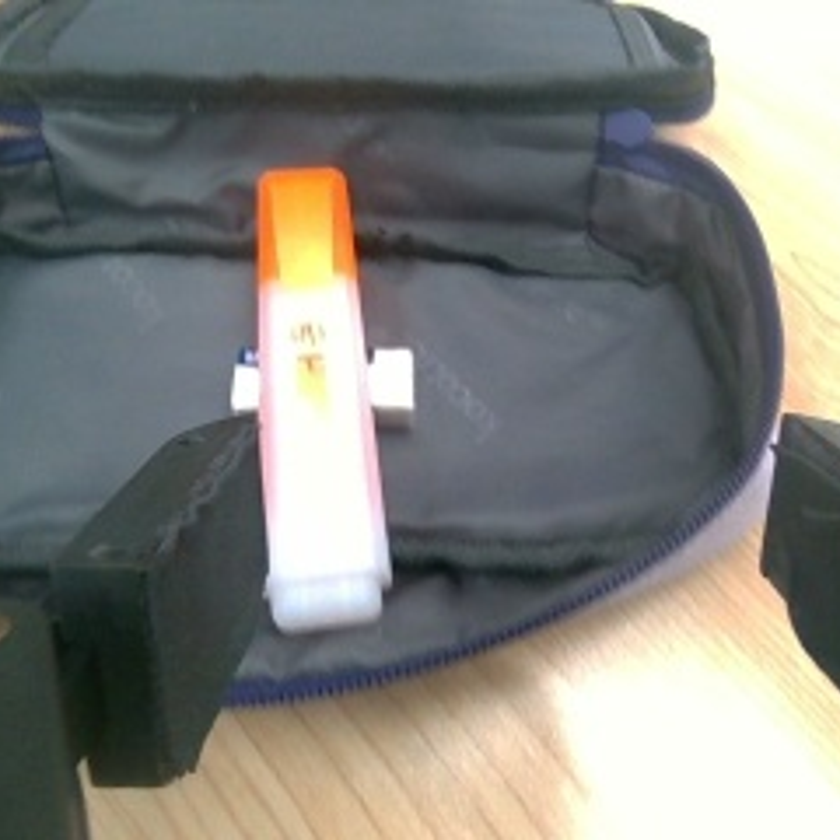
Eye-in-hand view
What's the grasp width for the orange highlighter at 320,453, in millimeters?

23 mm wide.

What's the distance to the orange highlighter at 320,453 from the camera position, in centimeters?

Estimated at 15.6 cm.

